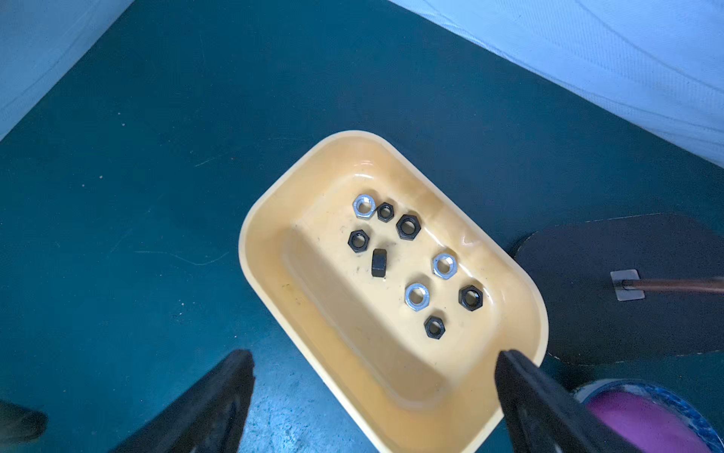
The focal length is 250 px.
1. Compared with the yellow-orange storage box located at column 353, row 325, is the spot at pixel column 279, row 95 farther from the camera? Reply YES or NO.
YES
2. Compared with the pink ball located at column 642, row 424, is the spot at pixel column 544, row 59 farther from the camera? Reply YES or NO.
YES
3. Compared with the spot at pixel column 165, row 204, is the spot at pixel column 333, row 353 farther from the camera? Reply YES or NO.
NO
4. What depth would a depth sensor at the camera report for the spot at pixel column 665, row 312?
237 millimeters
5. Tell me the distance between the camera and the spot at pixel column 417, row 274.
266 millimeters
